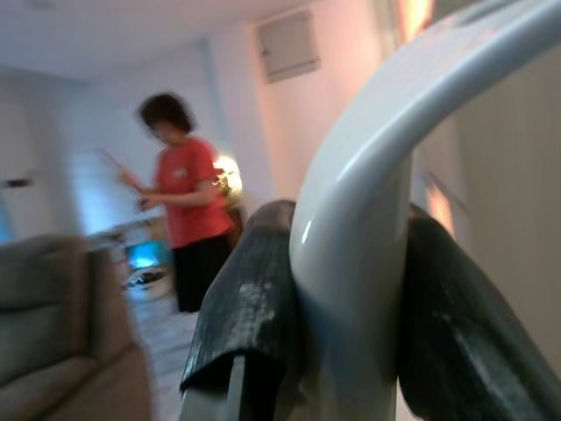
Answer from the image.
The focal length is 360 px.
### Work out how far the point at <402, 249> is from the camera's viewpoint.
Approximately 6.0 cm.

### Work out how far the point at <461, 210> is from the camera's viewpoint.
Approximately 80.7 cm.

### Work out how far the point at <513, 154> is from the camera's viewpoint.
Approximately 76.3 cm.

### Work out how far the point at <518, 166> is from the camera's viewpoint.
Approximately 76.3 cm.

